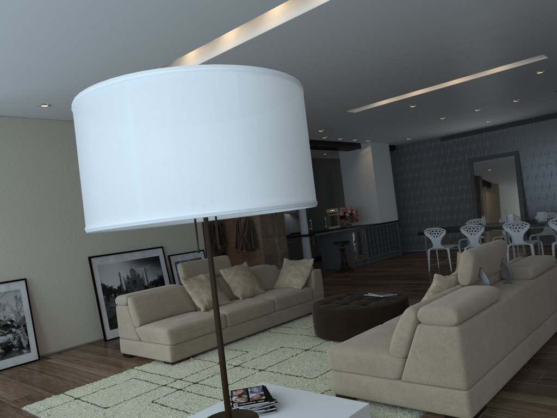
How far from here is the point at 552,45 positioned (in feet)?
18.9

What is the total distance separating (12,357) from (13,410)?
1.71 meters

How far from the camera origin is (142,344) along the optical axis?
5113 millimetres

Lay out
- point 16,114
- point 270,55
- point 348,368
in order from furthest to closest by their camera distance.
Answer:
point 16,114
point 270,55
point 348,368

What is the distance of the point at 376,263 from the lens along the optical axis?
1158 cm

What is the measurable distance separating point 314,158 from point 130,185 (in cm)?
1313

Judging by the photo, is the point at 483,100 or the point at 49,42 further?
the point at 483,100

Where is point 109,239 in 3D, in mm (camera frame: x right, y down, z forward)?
(-2379, 424, 6773)

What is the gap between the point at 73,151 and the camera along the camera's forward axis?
653cm

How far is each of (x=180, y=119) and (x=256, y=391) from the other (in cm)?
235

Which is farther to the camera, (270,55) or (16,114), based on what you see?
(16,114)

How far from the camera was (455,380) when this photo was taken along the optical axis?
2.83 meters

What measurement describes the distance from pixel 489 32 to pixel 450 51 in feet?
1.74

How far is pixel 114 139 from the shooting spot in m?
1.19

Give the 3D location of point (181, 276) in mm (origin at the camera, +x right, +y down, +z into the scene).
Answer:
(-1180, 823, 5861)

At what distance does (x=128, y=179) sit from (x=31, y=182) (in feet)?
18.5

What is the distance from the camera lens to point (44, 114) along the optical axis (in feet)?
19.9

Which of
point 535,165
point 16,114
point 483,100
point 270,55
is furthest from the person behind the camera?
point 535,165

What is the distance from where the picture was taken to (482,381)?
2955 millimetres

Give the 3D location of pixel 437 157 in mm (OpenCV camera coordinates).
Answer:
(4273, -1380, 12955)

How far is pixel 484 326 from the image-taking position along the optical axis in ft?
10.1

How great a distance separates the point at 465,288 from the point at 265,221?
635cm

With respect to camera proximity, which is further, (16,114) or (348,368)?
(16,114)
